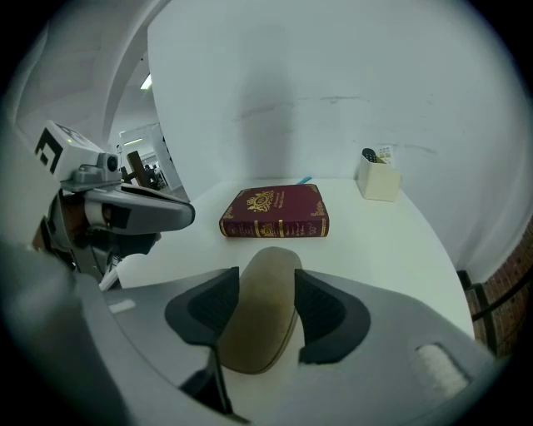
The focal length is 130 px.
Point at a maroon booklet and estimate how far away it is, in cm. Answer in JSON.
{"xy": [289, 210], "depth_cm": 24.8}
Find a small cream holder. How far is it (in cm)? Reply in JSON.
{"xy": [378, 180], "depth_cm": 25.6}
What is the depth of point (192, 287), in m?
0.06
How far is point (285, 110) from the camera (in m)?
0.37
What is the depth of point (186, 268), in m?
0.22
